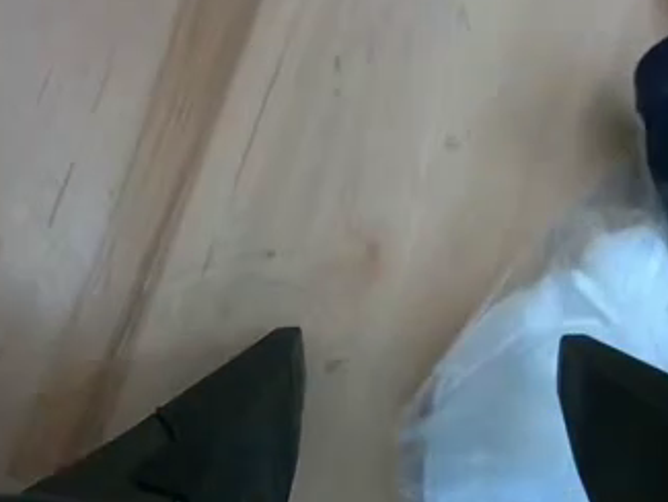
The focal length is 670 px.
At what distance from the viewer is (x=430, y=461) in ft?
0.41

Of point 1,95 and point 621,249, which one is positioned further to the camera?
point 621,249

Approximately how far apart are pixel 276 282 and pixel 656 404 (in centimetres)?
5.9

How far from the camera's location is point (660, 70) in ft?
0.46

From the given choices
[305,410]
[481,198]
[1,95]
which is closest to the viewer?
[1,95]

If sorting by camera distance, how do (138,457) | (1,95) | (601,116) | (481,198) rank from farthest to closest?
1. (601,116)
2. (481,198)
3. (1,95)
4. (138,457)

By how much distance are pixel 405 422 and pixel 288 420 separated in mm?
38

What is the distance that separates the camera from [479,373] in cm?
13.0

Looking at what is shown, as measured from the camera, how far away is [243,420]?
0.247 ft

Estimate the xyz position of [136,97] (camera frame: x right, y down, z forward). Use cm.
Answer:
(-2.8, -2.2, 9.7)

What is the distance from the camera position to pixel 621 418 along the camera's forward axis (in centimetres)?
8.2

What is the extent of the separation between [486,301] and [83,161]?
0.08 metres

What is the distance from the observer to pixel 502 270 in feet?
0.45

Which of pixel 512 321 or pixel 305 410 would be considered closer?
pixel 305 410

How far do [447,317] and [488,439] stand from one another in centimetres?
2.5

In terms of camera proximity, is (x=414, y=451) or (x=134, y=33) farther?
(x=414, y=451)

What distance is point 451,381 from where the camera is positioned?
0.13 m

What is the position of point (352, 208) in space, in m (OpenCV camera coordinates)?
(0.003, -0.007, 0.118)

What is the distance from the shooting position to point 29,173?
0.295 ft

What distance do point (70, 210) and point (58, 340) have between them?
0.058 ft

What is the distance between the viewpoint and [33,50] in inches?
3.53

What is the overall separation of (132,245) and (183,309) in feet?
0.04

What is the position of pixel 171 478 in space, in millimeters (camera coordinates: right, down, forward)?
(-15, 21, 63)
